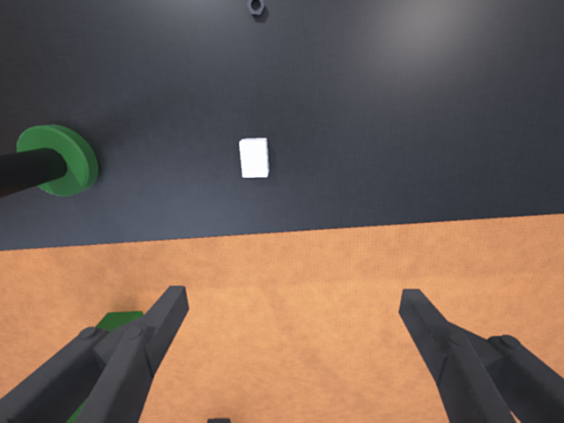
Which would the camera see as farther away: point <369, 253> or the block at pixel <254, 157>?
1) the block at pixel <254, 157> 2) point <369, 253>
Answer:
2
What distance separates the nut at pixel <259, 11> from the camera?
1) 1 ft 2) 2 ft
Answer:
1
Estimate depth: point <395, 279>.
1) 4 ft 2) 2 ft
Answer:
1
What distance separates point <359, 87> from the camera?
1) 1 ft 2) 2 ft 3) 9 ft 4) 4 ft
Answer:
1
